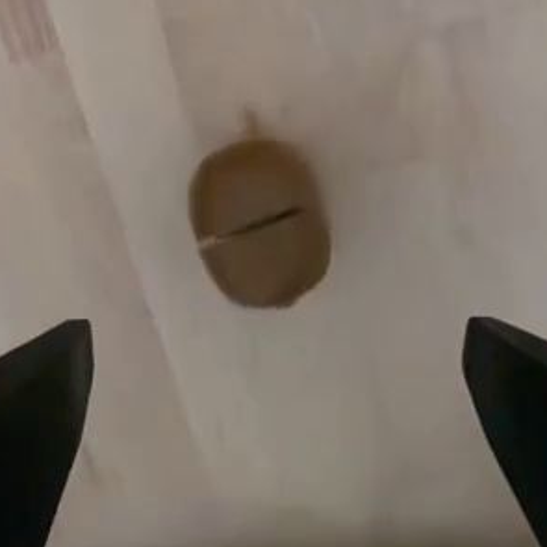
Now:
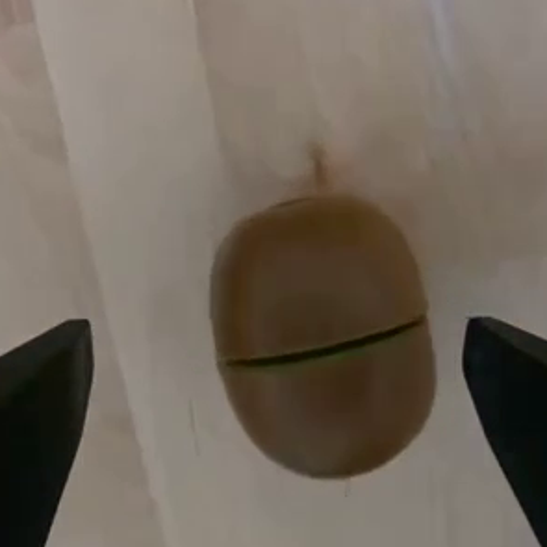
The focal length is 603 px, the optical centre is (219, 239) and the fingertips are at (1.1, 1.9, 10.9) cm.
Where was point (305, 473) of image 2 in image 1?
[254, 306]
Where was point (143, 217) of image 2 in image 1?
[142, 168]
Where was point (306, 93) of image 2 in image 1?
[238, 76]
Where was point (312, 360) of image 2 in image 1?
[253, 232]
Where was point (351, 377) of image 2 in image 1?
[275, 241]
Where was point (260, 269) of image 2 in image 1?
[217, 185]
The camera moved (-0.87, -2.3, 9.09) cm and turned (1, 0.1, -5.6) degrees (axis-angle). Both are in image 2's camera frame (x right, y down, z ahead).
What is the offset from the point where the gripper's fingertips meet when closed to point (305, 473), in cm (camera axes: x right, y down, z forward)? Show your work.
Same point in image 1: (254, 306)
Lens distortion: small
Corrected for the turn = (254, 306) rotated by (-1, -0.1, 5.6) degrees = (246, 320)
Parallax in y = 320 − 473 = -153 px
Pixels from centre = 320 − 239 = 81 px
Depth = (focal length × move down − pixels from centre × move ahead) ÷ parallax = (603 × (-2.3) − 81 × 9.09) ÷ (-153) = (-1386.9 − 736.29) ÷ (-153) = -2123.19 ÷ (-153) = 13.9 cm
Right of the camera = (x − centre x) × depth ÷ focal length = (305 − 219) × 13.9 ÷ 603 = 2.0 cm
Down from the camera = (y − centre y) × depth ÷ focal length = (473 − 239) × 13.9 ÷ 603 = 5.4 cm
From the fingertips = (right, down, depth) − fingertips = (2.0, 5.4, 13.9) − (1.1, 1.9, 10.9) = (0.9, 3.5, 3.0) cm
If I closed now, would that point be between the fingertips? no
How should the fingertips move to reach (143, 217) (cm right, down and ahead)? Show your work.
Same point in image 1: (142, 168)
Lens distortion: small
Corrected for the turn = (142, 168) rotated by (-1, -0.1, 5.6) degrees = (148, 171)
Parallax in y = 171 − 217 = -46 px
Pixels from centre = 171 − 239 = -68 px
Depth = (focal length × move down − pixels from centre × move ahead) ÷ parallax = (603 × (-2.3) − (-68) × 9.09) ÷ (-46) = (-1386.9 − (-618.12)) ÷ (-46) = -768.78 ÷ (-46) = 16.7 cm
Right of the camera = (x − centre x) × depth ÷ focal length = (143 − 219) × 16.7 ÷ 603 = -2.1 cm
Down from the camera = (y − centre y) × depth ÷ focal length = (217 − 239) × 16.7 ÷ 603 = -0.6 cm
From the fingertips = (right, down, depth) − fingertips = (-2.1, -0.6, 16.7) − (1.1, 1.9, 10.9) = (-3.2, -2.5, 5.8) cm
If I closed now, would that point be between the fingertips? no
